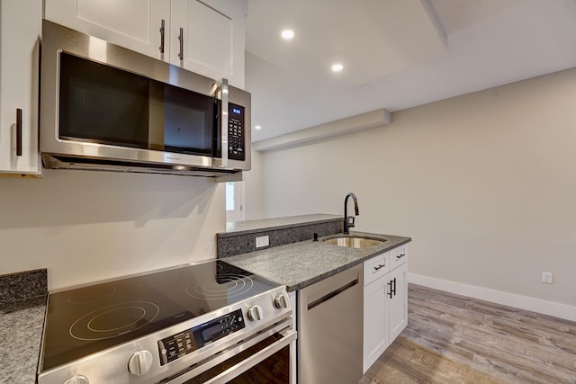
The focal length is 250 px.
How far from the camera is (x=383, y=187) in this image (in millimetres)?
3912

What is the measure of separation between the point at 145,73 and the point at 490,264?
3.85 m

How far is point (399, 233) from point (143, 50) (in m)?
3.73

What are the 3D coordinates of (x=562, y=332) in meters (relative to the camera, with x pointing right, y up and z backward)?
(2.54, -1.30, -2.29)

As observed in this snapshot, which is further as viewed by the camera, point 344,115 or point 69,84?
point 344,115

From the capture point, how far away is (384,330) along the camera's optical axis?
6.32 ft

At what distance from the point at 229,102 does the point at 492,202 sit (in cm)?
329

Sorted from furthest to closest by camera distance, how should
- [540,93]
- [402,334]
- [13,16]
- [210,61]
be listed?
[540,93]
[402,334]
[210,61]
[13,16]

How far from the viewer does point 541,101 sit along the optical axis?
8.79 feet

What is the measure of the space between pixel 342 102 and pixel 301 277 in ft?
9.44

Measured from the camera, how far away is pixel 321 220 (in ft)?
7.73

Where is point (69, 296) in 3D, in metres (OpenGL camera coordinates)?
(-0.91, -0.43, -1.03)

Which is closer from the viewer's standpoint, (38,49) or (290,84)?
(38,49)

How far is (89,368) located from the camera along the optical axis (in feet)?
2.06

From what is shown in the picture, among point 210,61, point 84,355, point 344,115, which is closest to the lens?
point 84,355

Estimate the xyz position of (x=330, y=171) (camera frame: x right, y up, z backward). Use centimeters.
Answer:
(80, 39, -466)

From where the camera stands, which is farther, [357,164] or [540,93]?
[357,164]

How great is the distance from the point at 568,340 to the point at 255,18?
12.0 ft

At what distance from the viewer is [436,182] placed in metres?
3.39

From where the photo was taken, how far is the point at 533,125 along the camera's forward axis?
2.73 metres

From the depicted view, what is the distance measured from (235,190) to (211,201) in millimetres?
4154

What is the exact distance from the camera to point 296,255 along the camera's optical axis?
1.67 metres

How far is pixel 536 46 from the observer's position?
215 centimetres
